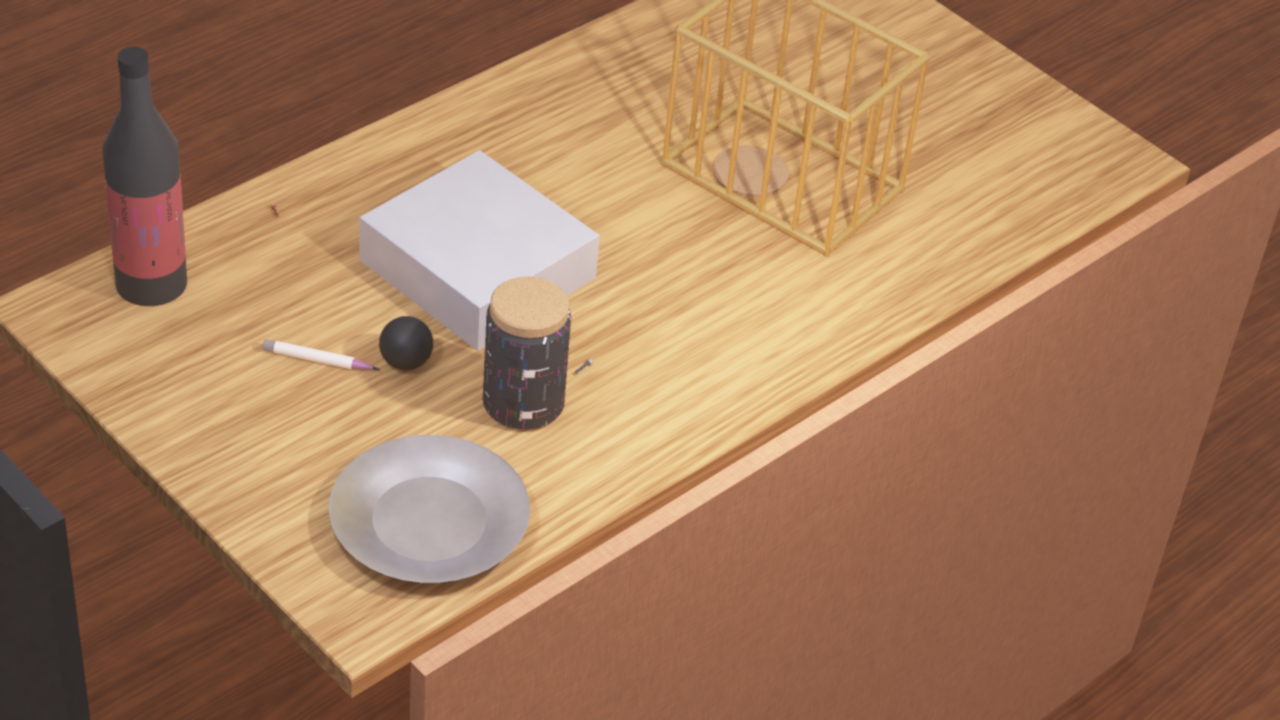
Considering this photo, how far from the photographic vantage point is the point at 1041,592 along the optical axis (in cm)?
303.6

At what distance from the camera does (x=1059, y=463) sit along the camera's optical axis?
2.836 meters

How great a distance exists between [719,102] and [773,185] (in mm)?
127

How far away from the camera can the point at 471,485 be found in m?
2.453

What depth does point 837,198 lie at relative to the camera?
2.693m

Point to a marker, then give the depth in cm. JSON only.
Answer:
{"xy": [315, 355], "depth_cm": 256.2}

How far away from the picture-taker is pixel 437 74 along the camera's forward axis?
4222 mm

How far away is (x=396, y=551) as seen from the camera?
238.6 cm

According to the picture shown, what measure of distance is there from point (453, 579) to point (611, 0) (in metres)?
2.243

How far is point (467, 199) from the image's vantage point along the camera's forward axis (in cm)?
267.9

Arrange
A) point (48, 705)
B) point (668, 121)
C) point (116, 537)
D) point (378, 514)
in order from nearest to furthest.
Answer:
point (48, 705), point (378, 514), point (668, 121), point (116, 537)

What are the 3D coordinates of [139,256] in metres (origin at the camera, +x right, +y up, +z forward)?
(-0.519, 0.107, 2.562)

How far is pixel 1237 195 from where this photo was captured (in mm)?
2747

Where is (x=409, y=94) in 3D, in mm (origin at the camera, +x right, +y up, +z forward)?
(-390, 449, 4176)

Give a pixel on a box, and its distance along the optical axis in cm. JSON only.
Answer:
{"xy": [473, 242], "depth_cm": 262.9}

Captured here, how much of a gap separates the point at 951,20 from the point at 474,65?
4.390 ft

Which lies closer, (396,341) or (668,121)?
(396,341)

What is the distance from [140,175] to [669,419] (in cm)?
59.1

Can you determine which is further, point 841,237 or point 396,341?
point 841,237
